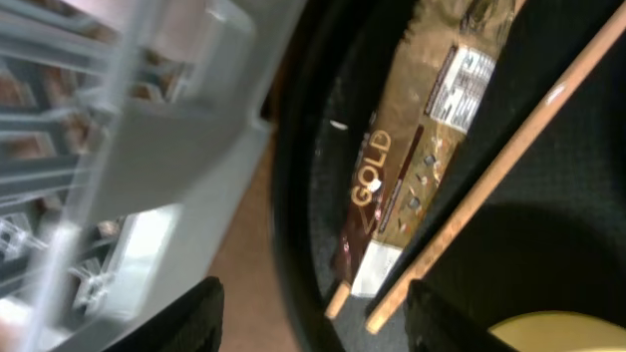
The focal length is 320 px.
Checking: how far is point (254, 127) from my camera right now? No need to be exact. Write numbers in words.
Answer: one hundred forty-seven millimetres
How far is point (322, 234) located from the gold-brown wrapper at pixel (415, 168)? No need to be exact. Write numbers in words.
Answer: sixty-two millimetres
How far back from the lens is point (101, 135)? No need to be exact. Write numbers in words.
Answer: seventy-five millimetres
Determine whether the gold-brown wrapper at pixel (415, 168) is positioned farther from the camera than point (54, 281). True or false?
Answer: true
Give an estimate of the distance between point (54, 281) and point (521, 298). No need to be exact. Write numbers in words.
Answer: one hundred eighty-nine millimetres
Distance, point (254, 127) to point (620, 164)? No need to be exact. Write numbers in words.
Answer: one hundred sixty-three millimetres
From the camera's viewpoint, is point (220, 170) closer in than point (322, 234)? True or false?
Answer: true
